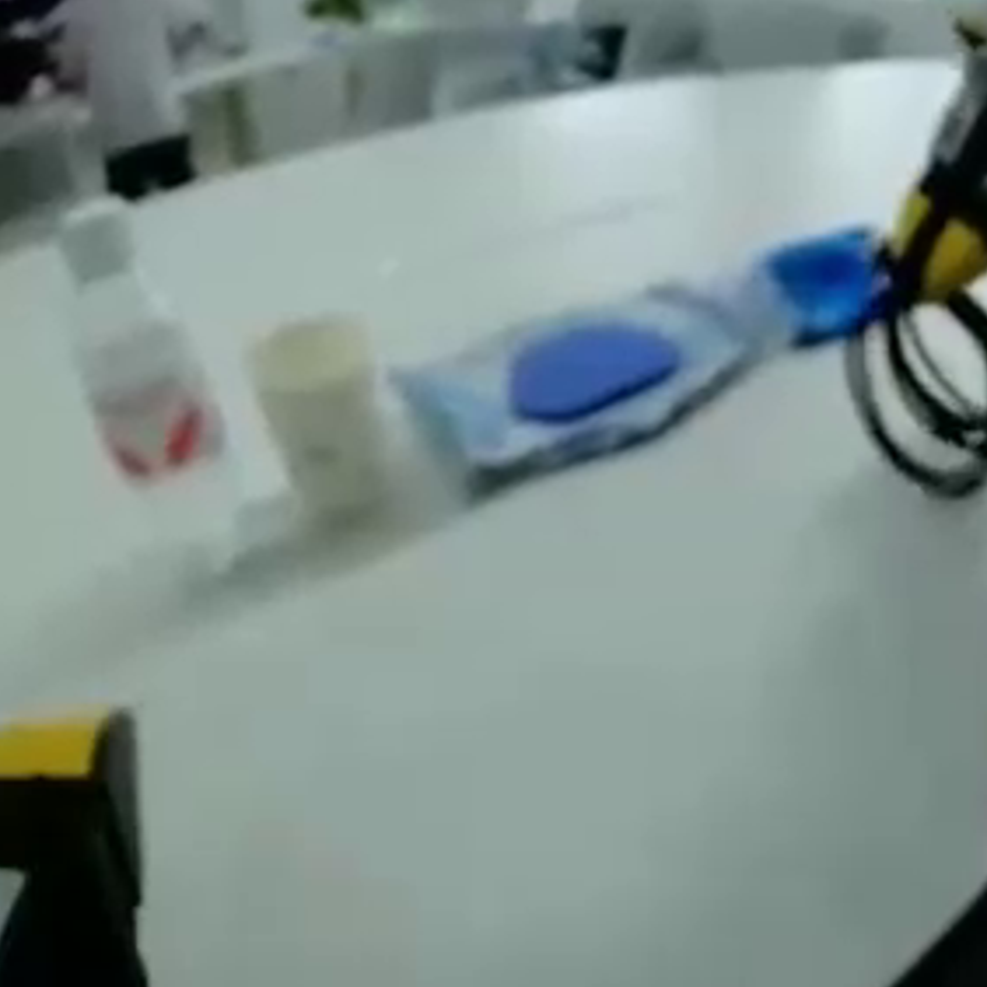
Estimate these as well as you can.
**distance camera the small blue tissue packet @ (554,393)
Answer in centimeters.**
The small blue tissue packet @ (554,393) sits about 41.7 cm away.

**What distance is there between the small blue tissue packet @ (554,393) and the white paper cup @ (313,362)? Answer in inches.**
I get 5.6 in.

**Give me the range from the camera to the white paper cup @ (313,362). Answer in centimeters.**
Estimated at 32.7 cm.

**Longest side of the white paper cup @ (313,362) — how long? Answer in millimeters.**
It's 96 mm long.

